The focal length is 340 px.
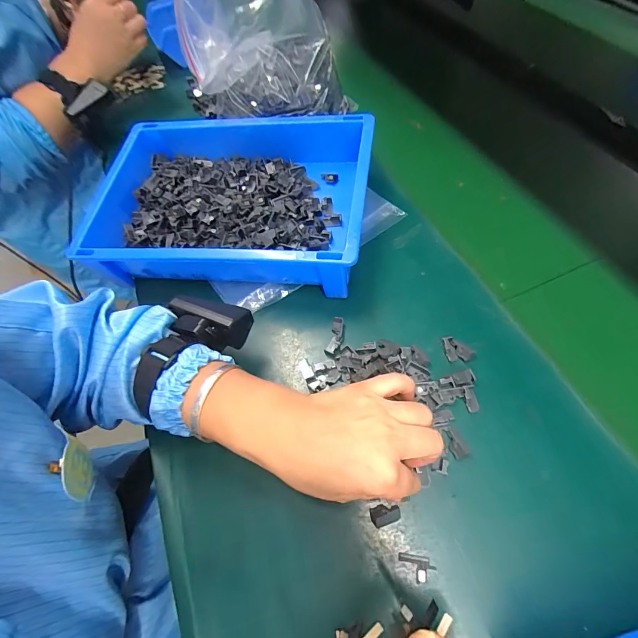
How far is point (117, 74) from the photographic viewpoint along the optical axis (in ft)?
1.957

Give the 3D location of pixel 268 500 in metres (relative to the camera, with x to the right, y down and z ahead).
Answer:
(-0.042, 0.149, 0.282)

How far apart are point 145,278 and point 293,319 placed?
0.188 meters

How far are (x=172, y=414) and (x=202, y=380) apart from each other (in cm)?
3.4

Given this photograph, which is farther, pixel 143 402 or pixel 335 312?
pixel 335 312

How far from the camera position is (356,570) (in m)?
0.253

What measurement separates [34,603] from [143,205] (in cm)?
38.7

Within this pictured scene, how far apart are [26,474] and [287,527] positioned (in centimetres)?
17.8

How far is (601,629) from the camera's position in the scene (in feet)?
0.717

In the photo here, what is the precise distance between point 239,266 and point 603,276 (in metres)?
0.384

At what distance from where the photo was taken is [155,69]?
0.637 metres

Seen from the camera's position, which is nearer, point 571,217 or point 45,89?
point 45,89

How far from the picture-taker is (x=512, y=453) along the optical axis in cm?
27.6

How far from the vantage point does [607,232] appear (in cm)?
58.6

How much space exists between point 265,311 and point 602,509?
12.57 inches

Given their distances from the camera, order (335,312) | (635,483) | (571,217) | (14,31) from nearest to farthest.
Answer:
(635,483) < (335,312) < (14,31) < (571,217)

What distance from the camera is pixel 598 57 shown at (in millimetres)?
671

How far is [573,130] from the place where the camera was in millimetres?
514

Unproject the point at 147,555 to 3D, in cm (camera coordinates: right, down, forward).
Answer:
(-14.9, 20.6, 29.8)

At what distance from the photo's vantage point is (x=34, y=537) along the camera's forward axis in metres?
0.196

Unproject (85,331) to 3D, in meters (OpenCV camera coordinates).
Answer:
(-0.172, 0.009, 0.252)

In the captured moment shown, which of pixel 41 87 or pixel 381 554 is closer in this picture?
pixel 381 554

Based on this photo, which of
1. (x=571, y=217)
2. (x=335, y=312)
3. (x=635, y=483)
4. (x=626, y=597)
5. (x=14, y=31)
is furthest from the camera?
(x=571, y=217)
